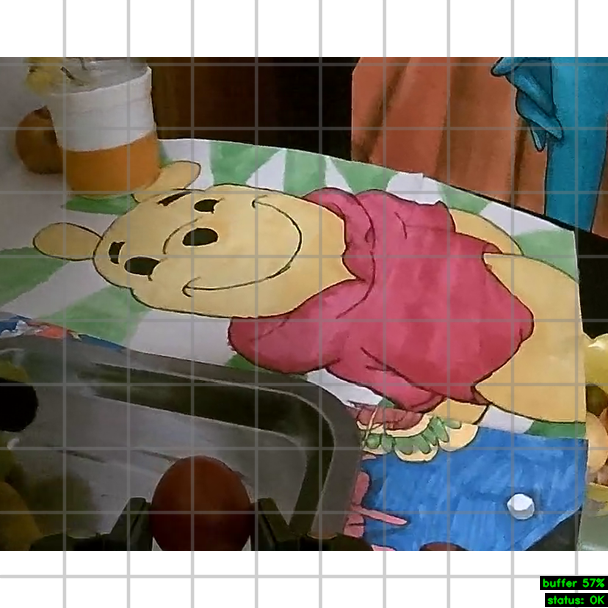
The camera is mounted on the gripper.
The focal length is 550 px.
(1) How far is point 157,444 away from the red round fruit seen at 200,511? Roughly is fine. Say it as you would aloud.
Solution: one hundred millimetres
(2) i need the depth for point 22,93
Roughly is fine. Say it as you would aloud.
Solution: four hundred fifty-seven millimetres
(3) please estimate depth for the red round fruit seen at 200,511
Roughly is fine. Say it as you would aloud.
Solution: one hundred twenty-nine millimetres
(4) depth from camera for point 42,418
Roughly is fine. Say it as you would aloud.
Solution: two hundred thirty millimetres
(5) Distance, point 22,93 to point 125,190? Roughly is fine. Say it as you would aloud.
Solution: one hundred eighty millimetres
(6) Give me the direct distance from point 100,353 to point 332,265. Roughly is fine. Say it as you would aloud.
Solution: one hundred fifty-one millimetres
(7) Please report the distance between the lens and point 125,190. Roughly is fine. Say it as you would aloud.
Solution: four hundred twelve millimetres
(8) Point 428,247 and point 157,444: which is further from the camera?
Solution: point 428,247
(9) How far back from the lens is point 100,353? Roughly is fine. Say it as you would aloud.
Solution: two hundred fifty millimetres
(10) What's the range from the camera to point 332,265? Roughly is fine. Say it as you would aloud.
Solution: three hundred thirty-seven millimetres
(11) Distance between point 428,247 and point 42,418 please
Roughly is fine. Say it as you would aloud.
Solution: two hundred fifty-five millimetres
